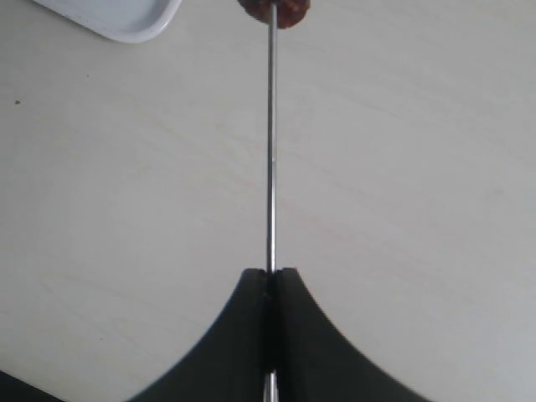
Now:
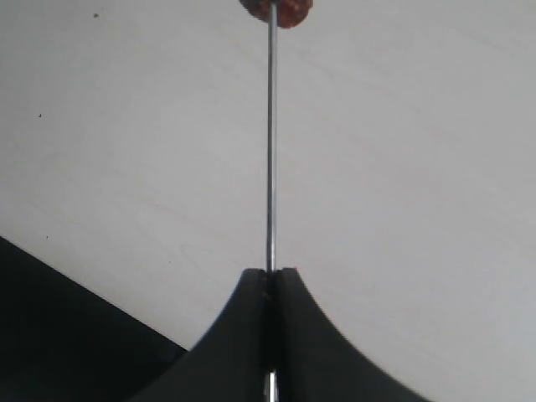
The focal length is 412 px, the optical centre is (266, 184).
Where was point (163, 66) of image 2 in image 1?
[86, 145]
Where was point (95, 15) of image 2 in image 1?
[17, 102]
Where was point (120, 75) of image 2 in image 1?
[43, 157]
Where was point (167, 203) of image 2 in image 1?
[96, 279]
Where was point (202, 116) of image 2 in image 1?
[127, 190]
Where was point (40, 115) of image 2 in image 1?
out of view
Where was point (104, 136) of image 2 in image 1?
[28, 217]
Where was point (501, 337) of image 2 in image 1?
[426, 373]
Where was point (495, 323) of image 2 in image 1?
[418, 361]
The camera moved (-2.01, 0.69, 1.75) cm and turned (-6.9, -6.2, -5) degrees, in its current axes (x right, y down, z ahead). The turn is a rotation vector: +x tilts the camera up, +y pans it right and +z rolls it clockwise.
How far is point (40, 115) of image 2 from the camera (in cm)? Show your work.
Same point in image 1: out of view, so can't triangulate
Estimated depth ≈ 28.8 cm
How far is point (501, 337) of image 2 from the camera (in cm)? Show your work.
Same point in image 1: (426, 373)
Lens distortion: small
With the camera's turn undone = (426, 373) rotated by (6.9, 6.2, 5) degrees = (455, 338)
Disparity in x = 455 - 501 = -46 px
Pixels from centre = 455 - 266 = 189 px
Depth = (focal length * move right - pixels from centre * move ahead) / disparity = (412 * (-2.01) - 189 * 1.75) / (-46) = (-828.12 - 330.75) / (-46) = -1158.87 / (-46) = 25.2 cm
